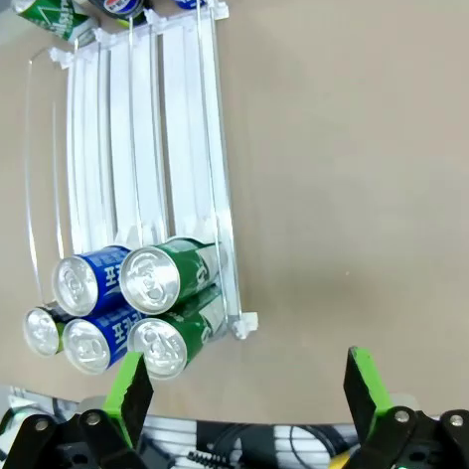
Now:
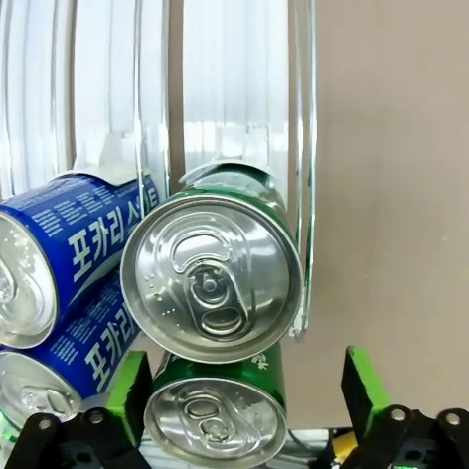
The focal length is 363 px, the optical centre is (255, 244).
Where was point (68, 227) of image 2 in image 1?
[105, 264]
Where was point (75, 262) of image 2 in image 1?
[107, 278]
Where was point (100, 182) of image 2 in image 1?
[125, 249]
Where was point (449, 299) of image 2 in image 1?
[364, 317]
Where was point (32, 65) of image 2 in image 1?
[90, 184]
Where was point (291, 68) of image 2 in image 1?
[230, 178]
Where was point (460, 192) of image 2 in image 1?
[354, 239]
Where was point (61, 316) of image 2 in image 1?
[99, 300]
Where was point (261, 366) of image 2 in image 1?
[178, 319]
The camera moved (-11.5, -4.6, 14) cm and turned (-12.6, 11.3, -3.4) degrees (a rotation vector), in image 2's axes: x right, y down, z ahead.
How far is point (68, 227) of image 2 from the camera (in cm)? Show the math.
Match in image 1: (105, 264)
Lens distortion: too large to triangulate
Estimated depth ≈ 11.6 cm
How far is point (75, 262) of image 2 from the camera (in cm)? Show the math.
Match in image 1: (107, 278)
Lens distortion: too large to triangulate
Estimated depth ≈ 11.5 cm
